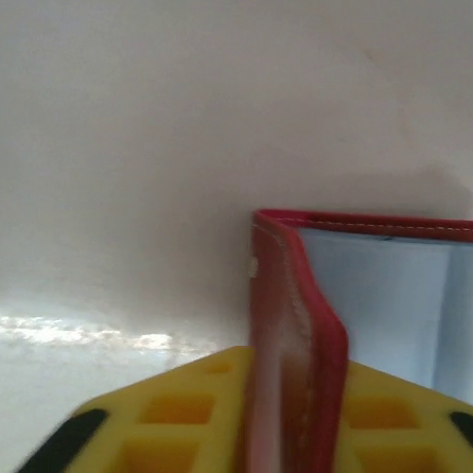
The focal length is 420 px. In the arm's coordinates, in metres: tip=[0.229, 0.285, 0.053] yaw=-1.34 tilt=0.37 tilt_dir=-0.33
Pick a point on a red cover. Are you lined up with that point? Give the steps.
Red cover: at (302, 412)
Spot straight below the gripper: (259, 324)
Offset right in the image ~ -0.002 m
Offset up in the image ~ 0.007 m, ignoring height (the point only appears below the landing spot because of the viewpoint)
Image right, in the arm's axes = (cos(yaw), sin(yaw)) = (cos(-1.34), sin(-1.34)) = (0.229, -0.973)
Image up, in the arm's axes = (-sin(yaw), cos(yaw)) = (0.973, 0.229)
Move = offset right * image right + offset up * image up = -0.002 * (0.229, -0.973) + 0.007 * (0.973, 0.229) = (0.006, 0.004) m
New position = tip + move = (0.229, 0.285) + (0.006, 0.004) = (0.235, 0.289) m
Distance to move = sqrt(0.006**2 + 0.004**2) = 0.007 m
Lined up (within 0.02 m)? 0.007 < 0.02, so yes
